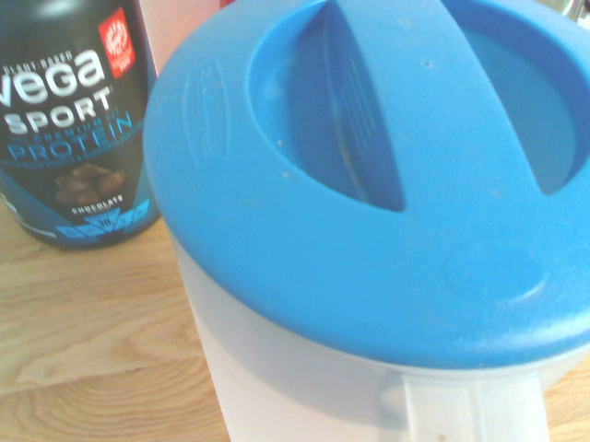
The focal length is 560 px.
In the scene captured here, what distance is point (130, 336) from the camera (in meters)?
0.378

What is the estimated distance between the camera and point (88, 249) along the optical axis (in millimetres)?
410

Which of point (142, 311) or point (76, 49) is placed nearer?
point (76, 49)

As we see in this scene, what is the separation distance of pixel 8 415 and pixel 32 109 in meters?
0.187

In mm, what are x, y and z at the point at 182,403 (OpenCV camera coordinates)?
(-70, 117, 351)

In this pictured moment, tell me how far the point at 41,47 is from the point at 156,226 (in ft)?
0.598

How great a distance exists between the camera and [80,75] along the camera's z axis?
299 mm

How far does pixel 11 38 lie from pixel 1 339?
0.677 ft

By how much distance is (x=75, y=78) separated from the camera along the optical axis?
299 mm

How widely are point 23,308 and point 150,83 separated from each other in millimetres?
179

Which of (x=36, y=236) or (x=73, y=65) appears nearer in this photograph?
(x=73, y=65)

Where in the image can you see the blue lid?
(387, 203)

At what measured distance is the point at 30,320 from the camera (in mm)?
383

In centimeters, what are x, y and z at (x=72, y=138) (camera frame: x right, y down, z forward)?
(-12.9, -4.5, 32.5)

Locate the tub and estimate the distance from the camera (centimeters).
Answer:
[75,121], 31.7 centimeters

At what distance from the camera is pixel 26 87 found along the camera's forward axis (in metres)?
0.290

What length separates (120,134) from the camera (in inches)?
13.52

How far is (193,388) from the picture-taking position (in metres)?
0.357
